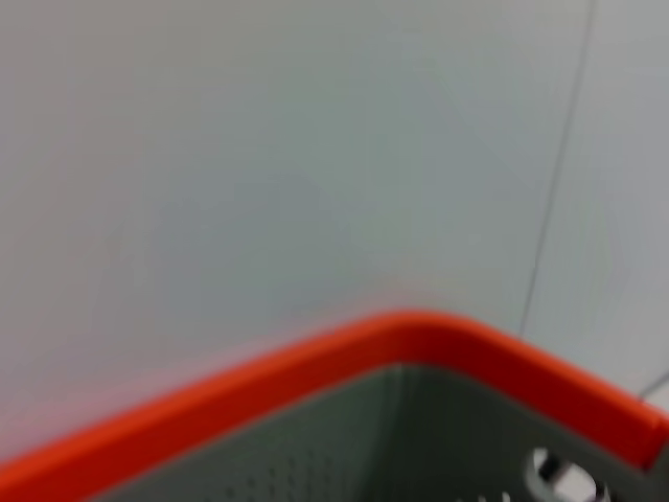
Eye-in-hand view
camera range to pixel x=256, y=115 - 22 cm.
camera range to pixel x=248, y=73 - 21 cm.
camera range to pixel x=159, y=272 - 22 cm.
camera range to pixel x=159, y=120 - 20 cm.
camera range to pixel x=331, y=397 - 28 cm.
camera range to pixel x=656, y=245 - 46 cm.
